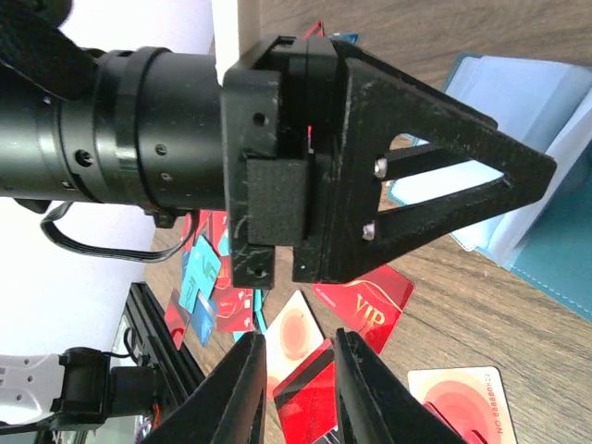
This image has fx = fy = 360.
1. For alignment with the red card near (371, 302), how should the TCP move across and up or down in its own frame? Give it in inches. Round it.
Move 2 in right and 3 in down.
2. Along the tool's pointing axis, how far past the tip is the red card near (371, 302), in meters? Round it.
Roughly 0.13 m ahead of the tips.
